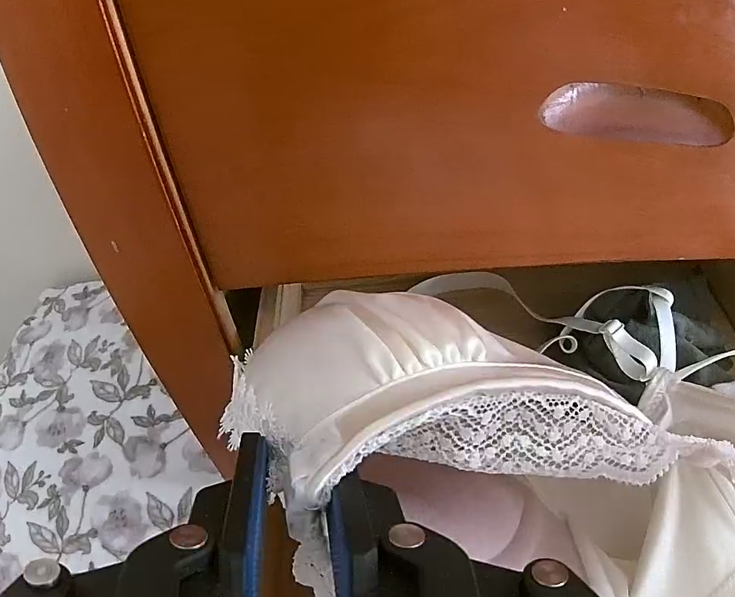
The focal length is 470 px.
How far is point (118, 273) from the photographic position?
182 millimetres

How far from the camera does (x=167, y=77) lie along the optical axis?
13.6 centimetres

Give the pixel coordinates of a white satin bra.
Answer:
(390,366)

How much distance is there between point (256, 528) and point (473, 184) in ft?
0.464

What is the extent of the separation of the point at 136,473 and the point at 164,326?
30.9 cm

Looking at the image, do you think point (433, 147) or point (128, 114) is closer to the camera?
point (128, 114)

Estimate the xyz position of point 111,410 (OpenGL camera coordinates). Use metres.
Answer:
(-0.294, -0.130, -0.480)

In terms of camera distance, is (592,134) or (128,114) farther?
(592,134)

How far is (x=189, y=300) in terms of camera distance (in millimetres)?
196

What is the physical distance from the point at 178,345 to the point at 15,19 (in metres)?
0.165

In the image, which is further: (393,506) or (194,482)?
(194,482)

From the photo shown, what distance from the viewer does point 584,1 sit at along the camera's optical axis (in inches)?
4.83

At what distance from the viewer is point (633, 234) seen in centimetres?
19.1

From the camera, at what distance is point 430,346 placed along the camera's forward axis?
0.399 ft

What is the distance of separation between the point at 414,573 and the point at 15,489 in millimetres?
548

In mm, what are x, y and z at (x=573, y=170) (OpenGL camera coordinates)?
(83, 51, -170)

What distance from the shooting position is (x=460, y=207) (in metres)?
0.181

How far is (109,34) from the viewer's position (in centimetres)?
11.7
